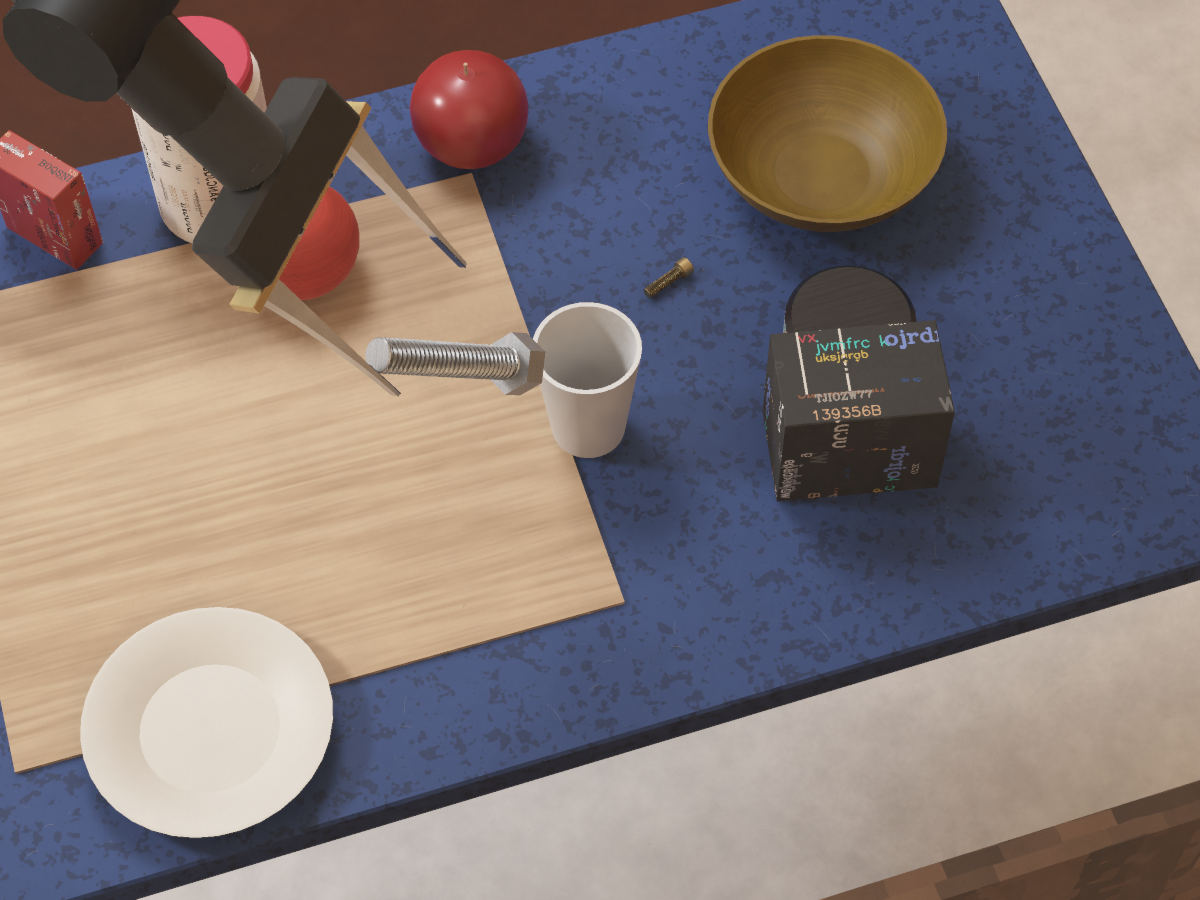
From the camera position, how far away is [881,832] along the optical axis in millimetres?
2382

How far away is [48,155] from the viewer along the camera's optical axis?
1559mm

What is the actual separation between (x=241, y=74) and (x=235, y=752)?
0.423 m

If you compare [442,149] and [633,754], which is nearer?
[442,149]

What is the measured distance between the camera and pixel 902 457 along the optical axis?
1.478 meters

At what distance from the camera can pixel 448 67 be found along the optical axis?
159.9 cm

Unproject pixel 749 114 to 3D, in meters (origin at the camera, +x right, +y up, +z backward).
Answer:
(0.103, 0.231, -1.645)

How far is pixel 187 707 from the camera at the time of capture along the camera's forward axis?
56.37 inches

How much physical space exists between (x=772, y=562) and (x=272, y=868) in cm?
103.7

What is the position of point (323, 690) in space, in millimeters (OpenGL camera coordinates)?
(-165, -143, -1424)

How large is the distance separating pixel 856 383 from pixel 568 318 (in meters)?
0.182

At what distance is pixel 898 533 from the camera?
149.8cm

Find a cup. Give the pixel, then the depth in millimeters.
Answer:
(588, 363), 1518 millimeters

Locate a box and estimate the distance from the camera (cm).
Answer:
(46, 201), 154.9 cm

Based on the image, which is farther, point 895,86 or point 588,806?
point 588,806

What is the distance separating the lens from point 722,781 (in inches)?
94.94

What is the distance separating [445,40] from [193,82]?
3.429 ft

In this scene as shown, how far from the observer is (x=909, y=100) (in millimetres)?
1634

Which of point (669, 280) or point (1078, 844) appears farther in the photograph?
point (669, 280)
